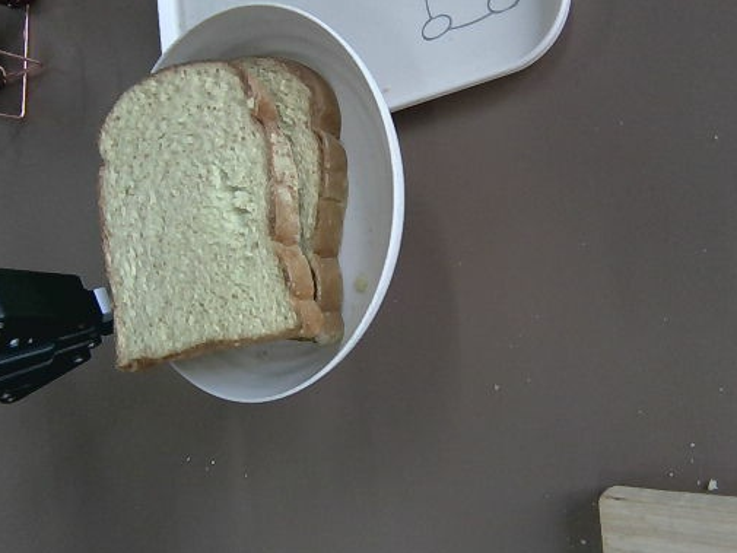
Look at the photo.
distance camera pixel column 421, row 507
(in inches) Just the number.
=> 15.0
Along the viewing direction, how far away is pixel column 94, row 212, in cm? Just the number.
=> 59.2
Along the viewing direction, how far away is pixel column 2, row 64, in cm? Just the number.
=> 68.5
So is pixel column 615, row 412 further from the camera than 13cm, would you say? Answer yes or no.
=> Yes.
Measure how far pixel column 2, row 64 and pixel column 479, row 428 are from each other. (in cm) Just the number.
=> 60.9
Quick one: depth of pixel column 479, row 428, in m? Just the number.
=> 0.359
